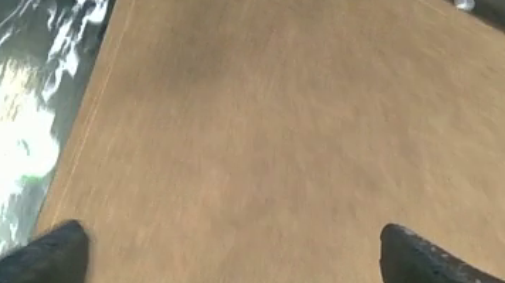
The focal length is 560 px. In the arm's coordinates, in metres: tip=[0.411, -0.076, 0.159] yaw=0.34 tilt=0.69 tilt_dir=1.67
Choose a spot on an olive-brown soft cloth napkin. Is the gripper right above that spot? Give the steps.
Olive-brown soft cloth napkin: pixel (288, 101)
Where the gripper would land: (186, 146)
Offset right in the image ≈ 0.055 m
Offset up in the image ≈ 0.024 m
Image right, in the arm's axes = (cos(yaw), sin(yaw)) = (cos(0.34), sin(0.34)) = (0.943, 0.333)
Image up, in the arm's axes = (-sin(yaw), cos(yaw)) = (-0.333, 0.943)
Move = offset right × image right + offset up × image up = 0.055 × (0.943, 0.333) + 0.024 × (-0.333, 0.943) = (0.044, 0.041) m
Target = tip + move = (0.411, -0.076) + (0.044, 0.041) = (0.455, -0.035) m
Length of the move = √(0.044² + 0.041²) = 0.060 m
Lined up (within 0.02 m)? 0.060 ≥ 0.02, so no
